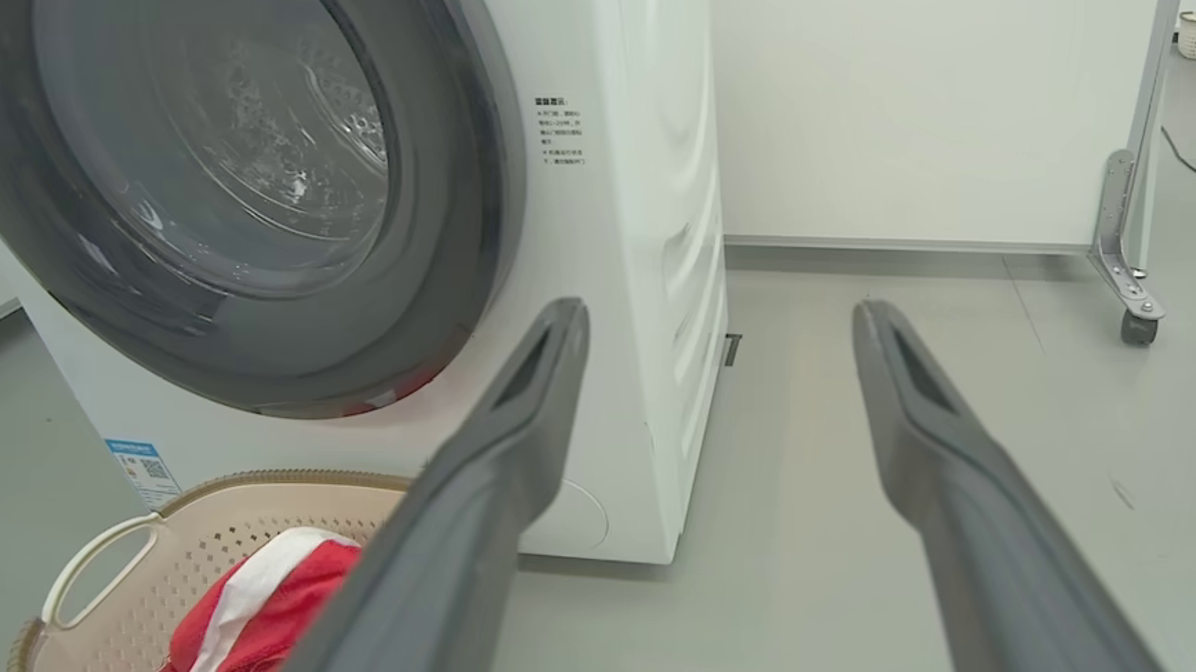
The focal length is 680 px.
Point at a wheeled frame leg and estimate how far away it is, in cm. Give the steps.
Position in the image: (1144, 311)
Edges: (1106, 165), (1138, 343)
Span in pixels = √((1138 − 1106)² + (343 − 165)²) = 181 px
Physical span ≈ 24.6 cm
Depth = focal length × physical span ÷ span in pixels = 680 × 24.6 ÷ 181 = 92.4 cm
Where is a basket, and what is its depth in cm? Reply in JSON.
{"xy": [82, 663], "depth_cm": 47.5}
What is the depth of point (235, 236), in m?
0.545
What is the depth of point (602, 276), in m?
0.475
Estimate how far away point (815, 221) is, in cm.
103.9
